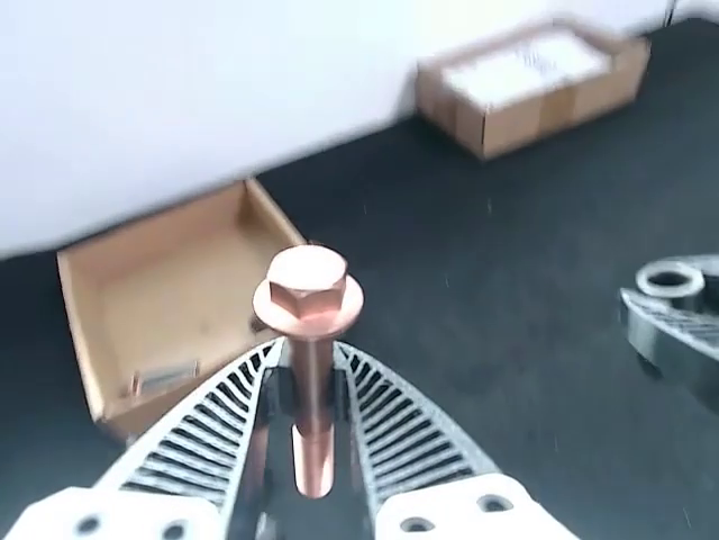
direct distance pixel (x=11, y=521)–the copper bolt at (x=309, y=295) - 11.3 inches.
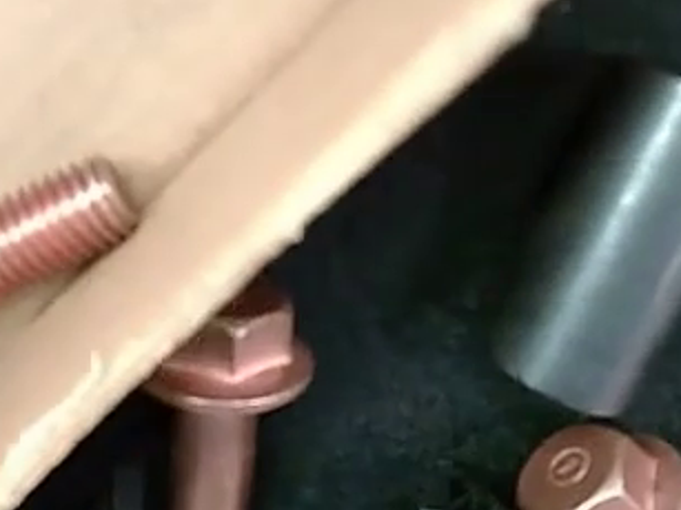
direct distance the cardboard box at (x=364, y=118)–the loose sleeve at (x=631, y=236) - 1.7 inches.
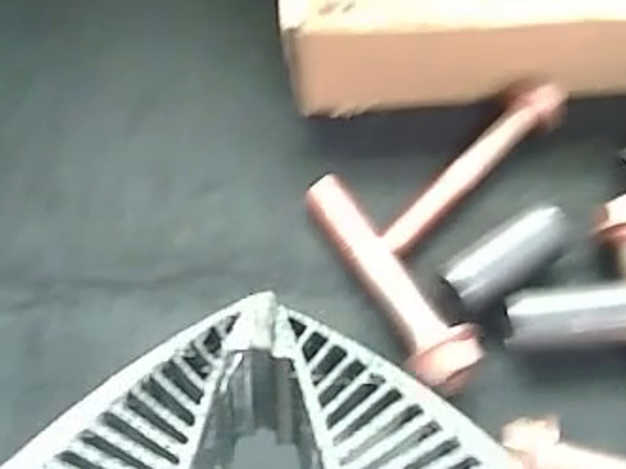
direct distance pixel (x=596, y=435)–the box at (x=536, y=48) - 4.4 inches.
